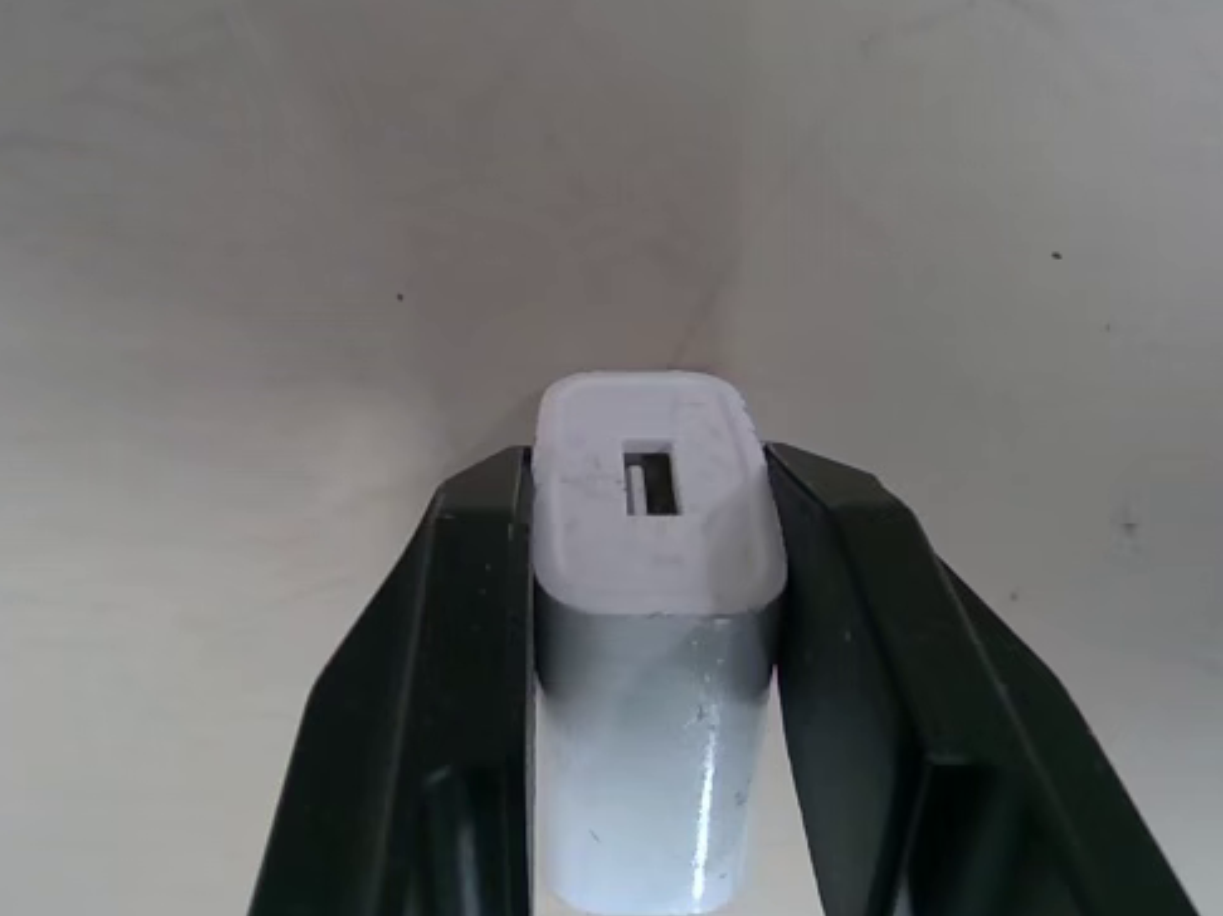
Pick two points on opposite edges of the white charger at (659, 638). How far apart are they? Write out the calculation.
Actual size ≈ 5.7 cm
Edge pixels: (659, 373), (659, 914)
Apparent size = 914 - 373 = 541 px
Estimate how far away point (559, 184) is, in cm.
9.6
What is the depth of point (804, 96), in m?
0.092
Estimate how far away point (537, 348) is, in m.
0.103
